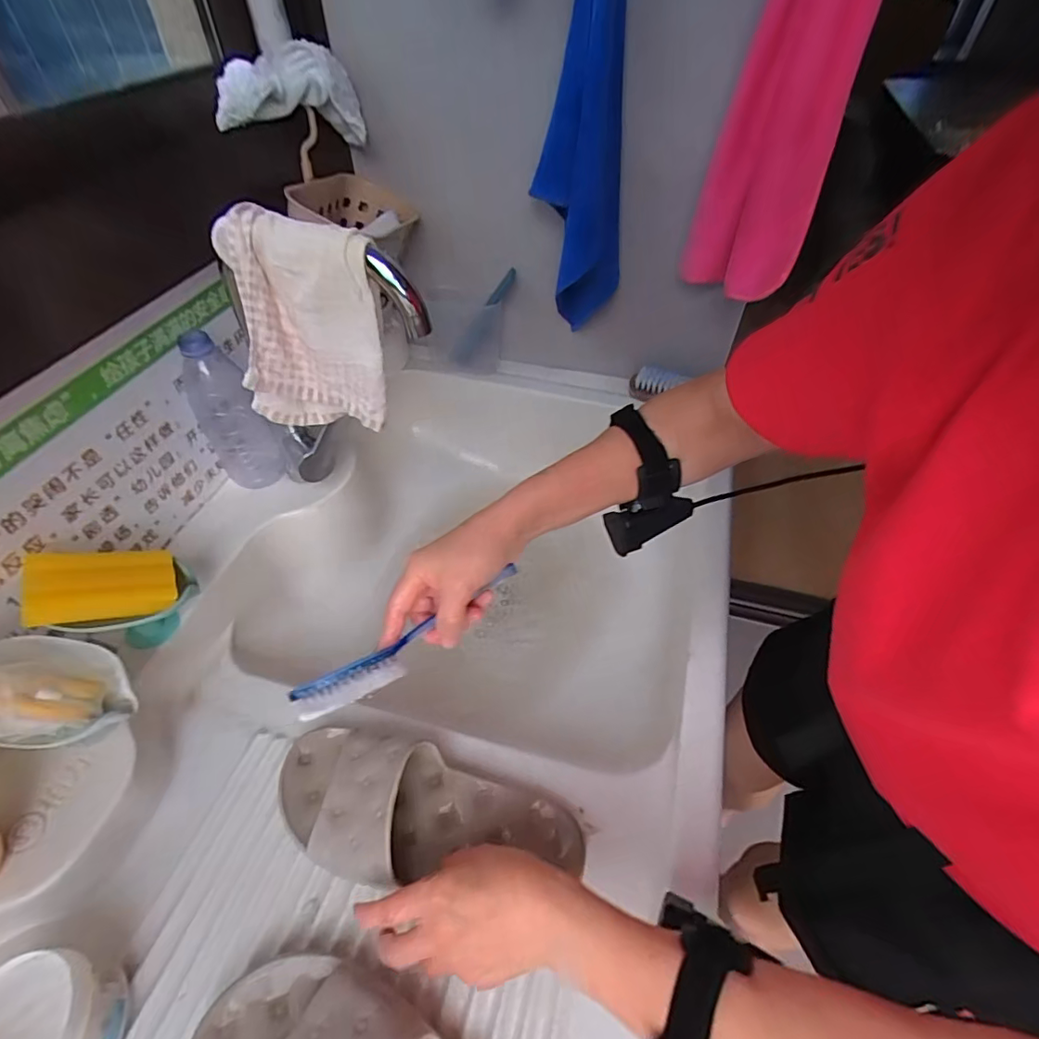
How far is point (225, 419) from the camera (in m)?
0.59
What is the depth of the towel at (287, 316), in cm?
49.7
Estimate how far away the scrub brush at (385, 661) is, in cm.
40.2
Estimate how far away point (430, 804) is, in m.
0.40
